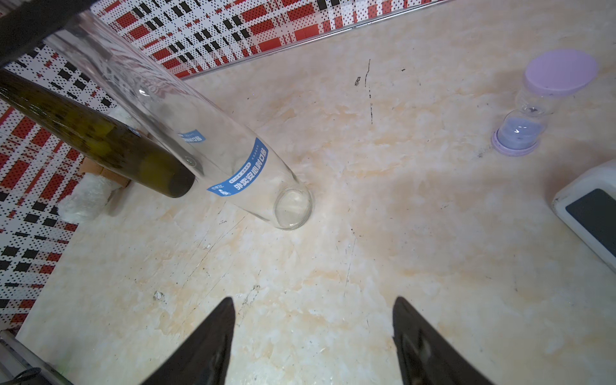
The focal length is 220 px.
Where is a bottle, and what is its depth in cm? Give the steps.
Pixel: (97, 135)
Edges: (83, 153), (102, 114)
Apparent size = √((102 - 83)² + (153 - 114)²) = 43 px
Actual size ≈ 6.3 cm
Depth = focal length × actual size / apparent size = 220 × 6.3 / 43 = 32.2 cm
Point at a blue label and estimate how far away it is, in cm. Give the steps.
Pixel: (240, 181)
Edges: (220, 195), (266, 147)
Apparent size = √((266 - 220)² + (195 - 147)²) = 66 px
Actual size ≈ 6.5 cm
Depth = focal length × actual size / apparent size = 220 × 6.5 / 66 = 21.7 cm
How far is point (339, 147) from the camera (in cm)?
36.2
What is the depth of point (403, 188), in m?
0.296
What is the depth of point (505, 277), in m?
0.222
